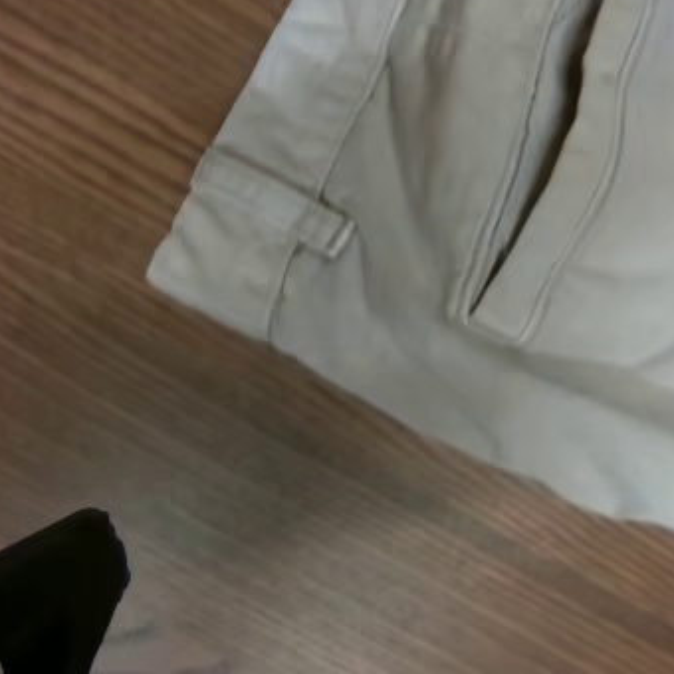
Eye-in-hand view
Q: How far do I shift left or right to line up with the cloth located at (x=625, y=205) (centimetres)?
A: Right 7.0 cm.
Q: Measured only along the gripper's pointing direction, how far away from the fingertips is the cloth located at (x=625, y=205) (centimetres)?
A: 15.1 cm.
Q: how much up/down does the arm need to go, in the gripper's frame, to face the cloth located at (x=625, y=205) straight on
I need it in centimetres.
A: Up 0.8 cm.
